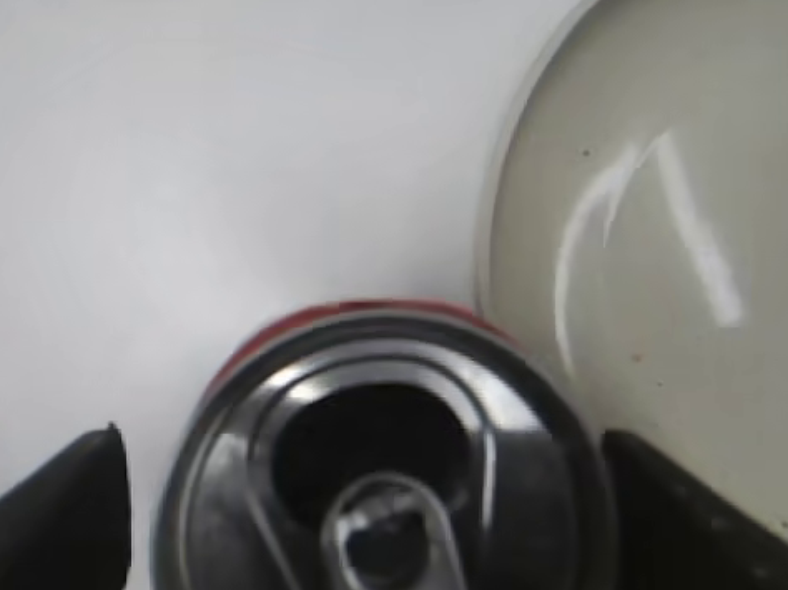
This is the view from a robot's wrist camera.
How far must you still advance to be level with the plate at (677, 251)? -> About 113 millimetres.
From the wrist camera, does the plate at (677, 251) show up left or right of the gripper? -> Right.
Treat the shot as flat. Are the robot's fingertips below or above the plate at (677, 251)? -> Below.
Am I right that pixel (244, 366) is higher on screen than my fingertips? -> Yes.
